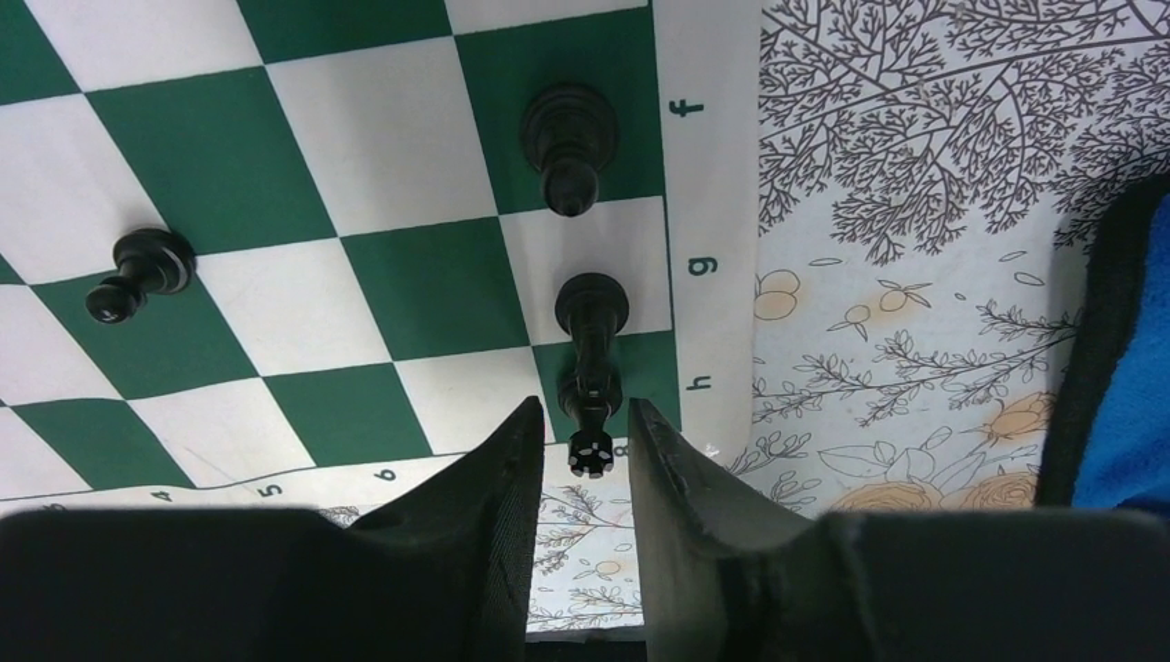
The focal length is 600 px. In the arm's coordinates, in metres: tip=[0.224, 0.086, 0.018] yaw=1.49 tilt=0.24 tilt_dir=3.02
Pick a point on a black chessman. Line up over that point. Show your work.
Black chessman: at (591, 299)
Spot straight below the gripper: (587, 410)
Offset right in the picture ≈ 0.002 m
Offset up in the picture ≈ 0.027 m
Picture right, in the arm's axes = (cos(yaw), sin(yaw)) = (cos(1.49), sin(1.49)) = (0.081, 0.997)
Picture up, in the arm's axes = (-sin(yaw), cos(yaw)) = (-0.997, 0.081)
Move = offset right * picture right + offset up * picture up = 0.002 * (0.081, 0.997) + 0.027 * (-0.997, 0.081) = (-0.027, 0.004) m
Target = tip + move = (0.224, 0.086) + (-0.027, 0.004) = (0.197, 0.090) m
Length of the move = sqrt((-0.027)^2 + 0.004^2) = 0.027 m
Lined up before moving (within 0.02 m)? 0.027 >= 0.02, so no
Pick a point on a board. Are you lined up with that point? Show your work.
Board: at (290, 130)
Spot straight below the gripper: (587, 410)
Offset right in the picture ≈ -0.059 m
Offset up in the picture ≈ 0.066 m
Picture right, in the arm's axes = (cos(yaw), sin(yaw)) = (cos(1.49), sin(1.49)) = (0.081, 0.997)
Picture up, in the arm's axes = (-sin(yaw), cos(yaw)) = (-0.997, 0.081)
Move = offset right * picture right + offset up * picture up = -0.059 * (0.081, 0.997) + 0.066 * (-0.997, 0.081) = (-0.071, -0.053) m
Target = tip + move = (0.224, 0.086) + (-0.071, -0.053) = (0.153, 0.033) m
Length of the move = sqrt((-0.071)^2 + (-0.053)^2) = 0.089 m
Lined up (within 0.02 m)? 0.089 >= 0.02, so no
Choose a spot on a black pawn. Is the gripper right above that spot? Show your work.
Black pawn: at (152, 251)
Spot straight below the gripper: (587, 410)
Offset right in the picture ≈ -0.095 m
Offset up in the picture ≈ 0.042 m
Picture right, in the arm's axes = (cos(yaw), sin(yaw)) = (cos(1.49), sin(1.49)) = (0.081, 0.997)
Picture up, in the arm's axes = (-sin(yaw), cos(yaw)) = (-0.997, 0.081)
Move = offset right * picture right + offset up * picture up = -0.095 * (0.081, 0.997) + 0.042 * (-0.997, 0.081) = (-0.050, -0.091) m
Target = tip + move = (0.224, 0.086) + (-0.050, -0.091) = (0.174, -0.005) m
Length of the move = sqrt((-0.050)^2 + (-0.091)^2) = 0.104 m
Lined up (within 0.02 m)? 0.104 >= 0.02, so no
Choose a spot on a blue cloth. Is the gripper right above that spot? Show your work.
Blue cloth: at (1123, 479)
Spot straight below the gripper: (587, 410)
Offset right in the picture ≈ 0.166 m
Offset up in the picture ≈ -0.041 m
Picture right, in the arm's axes = (cos(yaw), sin(yaw)) = (cos(1.49), sin(1.49)) = (0.081, 0.997)
Picture up, in the arm's axes = (-sin(yaw), cos(yaw)) = (-0.997, 0.081)
Move = offset right * picture right + offset up * picture up = 0.166 * (0.081, 0.997) + (-0.041) * (-0.997, 0.081) = (0.054, 0.162) m
Target = tip + move = (0.224, 0.086) + (0.054, 0.162) = (0.278, 0.248) m
Length of the move = sqrt(0.054^2 + 0.162^2) = 0.171 m
Lined up (within 0.02 m)? 0.171 >= 0.02, so no
